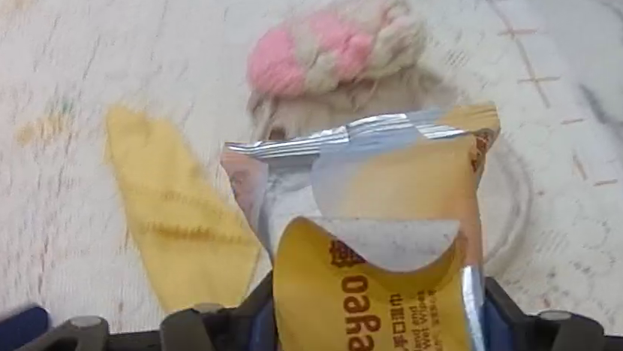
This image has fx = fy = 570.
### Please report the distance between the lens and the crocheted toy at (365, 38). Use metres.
0.262

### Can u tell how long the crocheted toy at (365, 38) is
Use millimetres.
91

